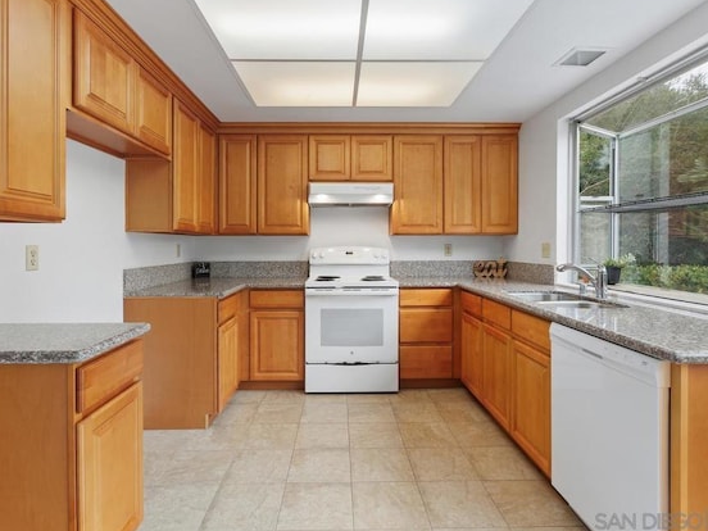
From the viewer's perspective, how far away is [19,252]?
69.9 inches

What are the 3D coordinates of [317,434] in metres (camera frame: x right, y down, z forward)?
(-0.23, 1.06, 2.69)

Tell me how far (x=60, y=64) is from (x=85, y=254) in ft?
3.36

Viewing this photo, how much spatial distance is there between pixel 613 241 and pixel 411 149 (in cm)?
175

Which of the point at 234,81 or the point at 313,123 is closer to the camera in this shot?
the point at 234,81

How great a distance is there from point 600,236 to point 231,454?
108 inches

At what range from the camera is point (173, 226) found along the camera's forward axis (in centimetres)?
275

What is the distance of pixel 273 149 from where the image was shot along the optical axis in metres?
3.69

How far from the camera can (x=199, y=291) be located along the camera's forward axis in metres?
2.82

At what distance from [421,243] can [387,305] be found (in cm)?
93

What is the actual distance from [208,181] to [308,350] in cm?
160

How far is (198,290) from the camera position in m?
2.88

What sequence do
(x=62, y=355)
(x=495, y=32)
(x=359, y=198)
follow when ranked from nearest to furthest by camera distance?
(x=62, y=355) → (x=495, y=32) → (x=359, y=198)

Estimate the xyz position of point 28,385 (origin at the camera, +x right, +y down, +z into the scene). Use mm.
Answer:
(-959, 353, 1243)

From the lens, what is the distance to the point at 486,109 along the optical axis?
3.33m

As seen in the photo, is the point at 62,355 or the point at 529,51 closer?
the point at 62,355

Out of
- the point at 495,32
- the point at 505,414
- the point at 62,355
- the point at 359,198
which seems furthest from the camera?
the point at 359,198

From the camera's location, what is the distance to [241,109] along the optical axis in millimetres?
3279

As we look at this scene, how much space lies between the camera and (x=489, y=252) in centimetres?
409

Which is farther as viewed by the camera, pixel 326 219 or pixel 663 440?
pixel 326 219

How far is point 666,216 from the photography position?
2322 mm

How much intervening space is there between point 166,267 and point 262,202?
971 mm

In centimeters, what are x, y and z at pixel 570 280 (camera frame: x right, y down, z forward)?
(159, 11, 315)
